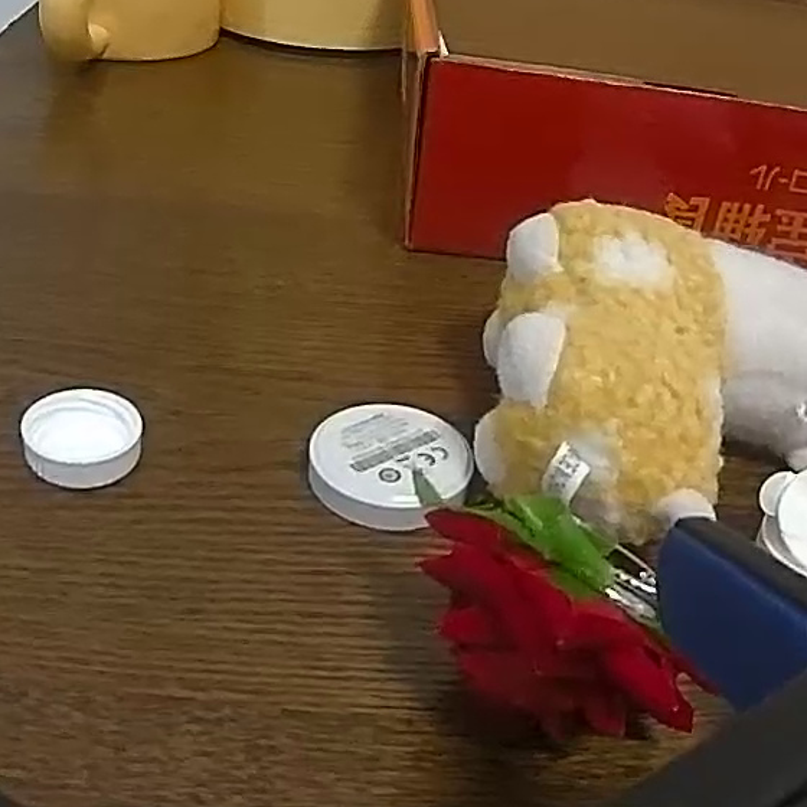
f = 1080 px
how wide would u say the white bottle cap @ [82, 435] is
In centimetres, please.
3.0 centimetres.
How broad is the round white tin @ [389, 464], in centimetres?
4.1 centimetres.
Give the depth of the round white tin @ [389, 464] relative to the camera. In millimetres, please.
257 millimetres.
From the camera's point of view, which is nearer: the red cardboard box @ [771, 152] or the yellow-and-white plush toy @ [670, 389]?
The yellow-and-white plush toy.
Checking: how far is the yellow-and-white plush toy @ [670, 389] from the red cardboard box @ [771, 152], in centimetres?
15.4 centimetres.
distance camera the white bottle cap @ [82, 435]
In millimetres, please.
258 millimetres.
